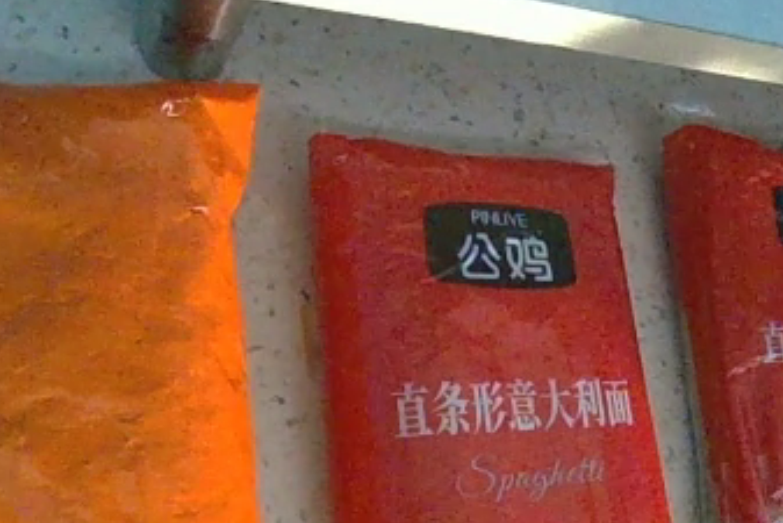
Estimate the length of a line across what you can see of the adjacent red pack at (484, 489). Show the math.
Physical size ≈ 8.0 cm
Edge pixels: (333, 500), (662, 478)
Apparent size = √((662 - 333)² + (500 - 478)²) = 330 px
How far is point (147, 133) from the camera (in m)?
0.176
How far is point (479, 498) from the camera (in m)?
0.195
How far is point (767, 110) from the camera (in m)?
0.326
